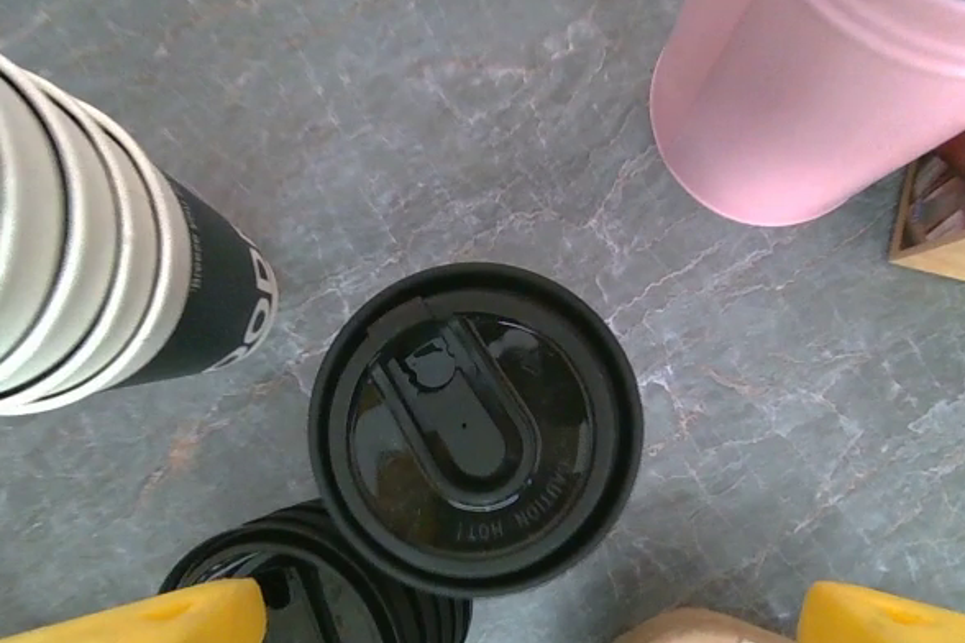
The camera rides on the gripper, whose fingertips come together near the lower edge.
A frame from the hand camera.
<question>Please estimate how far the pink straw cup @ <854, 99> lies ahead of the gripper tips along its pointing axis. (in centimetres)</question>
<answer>Approximately 11.1 centimetres</answer>
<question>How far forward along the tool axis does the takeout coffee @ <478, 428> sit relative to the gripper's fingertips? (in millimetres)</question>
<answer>Approximately 67 millimetres</answer>
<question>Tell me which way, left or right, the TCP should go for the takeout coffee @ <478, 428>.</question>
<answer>Left</answer>
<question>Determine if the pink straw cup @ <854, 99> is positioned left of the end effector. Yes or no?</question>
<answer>No</answer>
